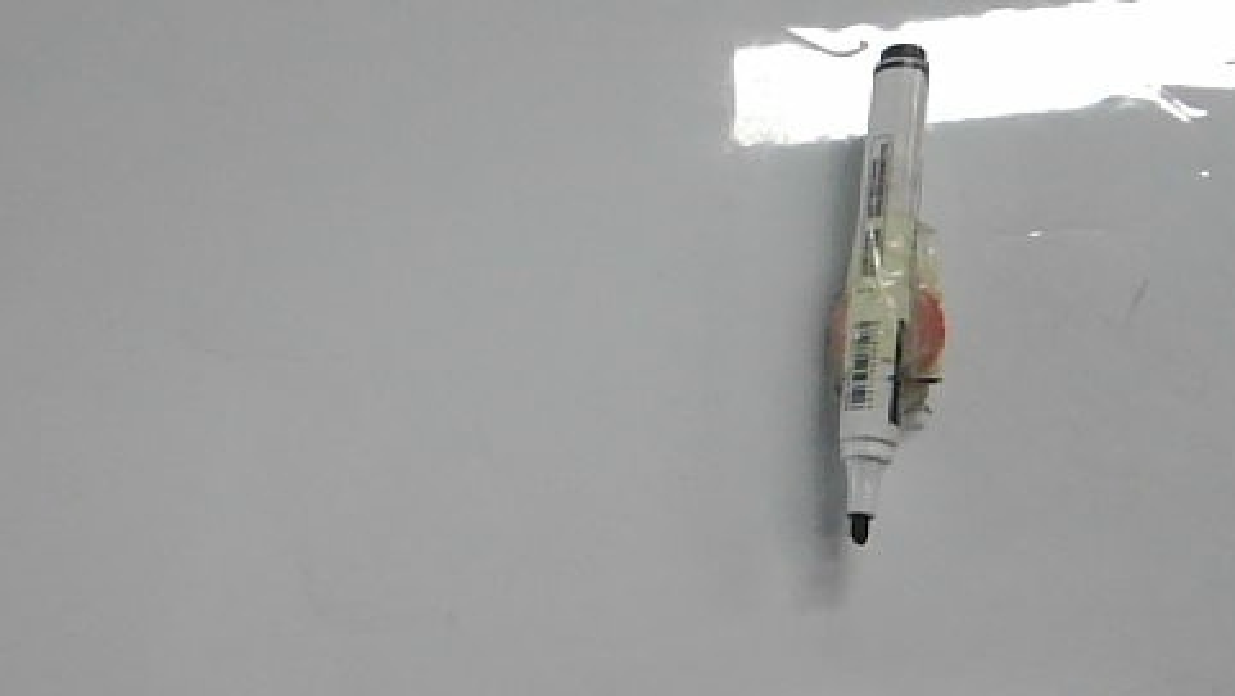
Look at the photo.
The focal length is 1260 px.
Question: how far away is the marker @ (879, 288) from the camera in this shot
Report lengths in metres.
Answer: about 0.329 m

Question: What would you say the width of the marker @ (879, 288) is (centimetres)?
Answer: about 1.7 cm

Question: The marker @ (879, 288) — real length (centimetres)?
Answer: about 13.8 cm

